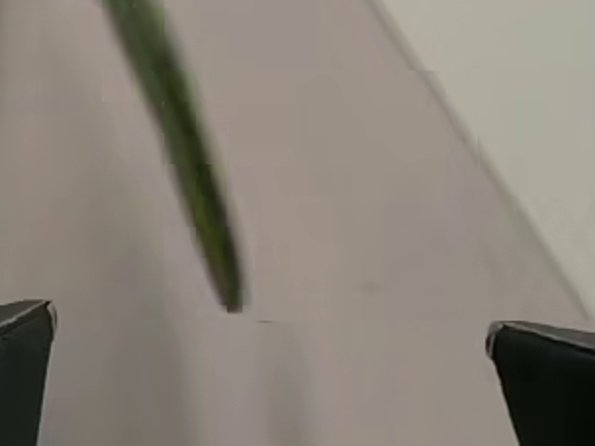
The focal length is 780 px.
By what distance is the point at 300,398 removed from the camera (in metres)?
0.200

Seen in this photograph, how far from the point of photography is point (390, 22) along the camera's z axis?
30.6 cm

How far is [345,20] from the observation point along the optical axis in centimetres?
29.2

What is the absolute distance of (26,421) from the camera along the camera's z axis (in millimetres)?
84

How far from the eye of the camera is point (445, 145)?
0.294 m

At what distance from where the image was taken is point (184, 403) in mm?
185

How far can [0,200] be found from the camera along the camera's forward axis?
18.5 centimetres

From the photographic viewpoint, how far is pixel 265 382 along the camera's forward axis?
197mm

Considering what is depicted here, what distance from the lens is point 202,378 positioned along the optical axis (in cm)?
19.0

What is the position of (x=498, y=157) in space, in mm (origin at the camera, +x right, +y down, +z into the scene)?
(76, -25, 307)
